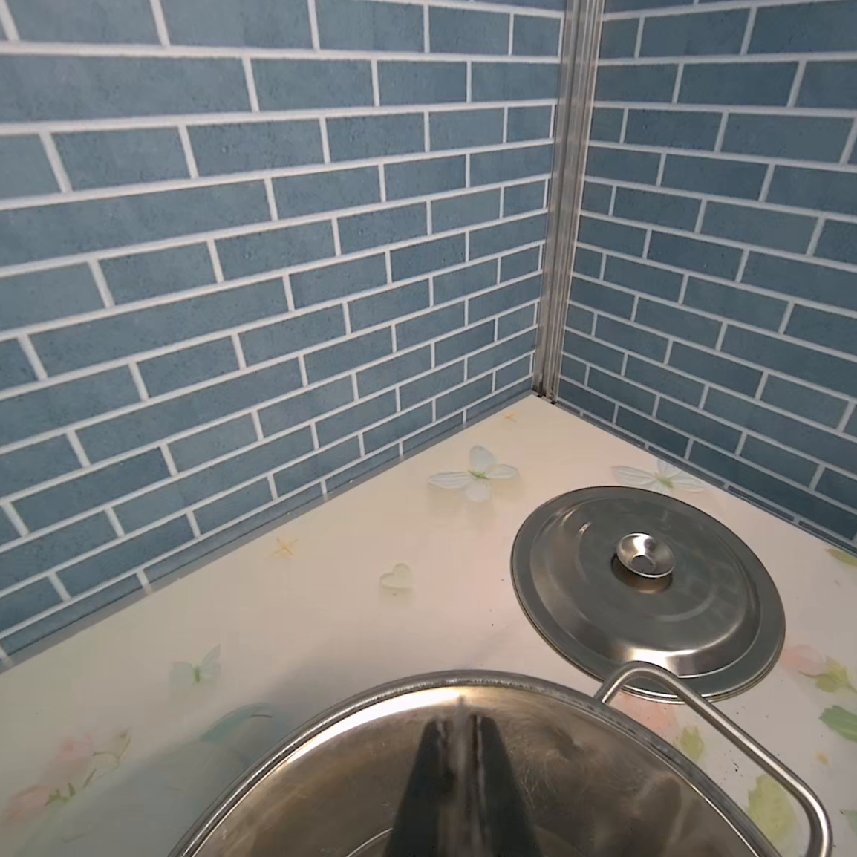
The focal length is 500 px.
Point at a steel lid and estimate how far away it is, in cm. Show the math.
Position in the image: (637, 580)
Edges: (513, 564), (782, 612)
Apparent size = √((782 - 513)² + (612 - 564)²) = 273 px
Physical size ≈ 26.1 cm
Depth = focal length · physical size / apparent size = 500 · 26.1 / 273 = 47.8 cm
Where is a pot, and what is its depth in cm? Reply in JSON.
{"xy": [618, 796], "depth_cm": 22.9}
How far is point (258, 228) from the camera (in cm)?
45.4
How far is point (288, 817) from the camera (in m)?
0.218
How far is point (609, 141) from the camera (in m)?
0.624
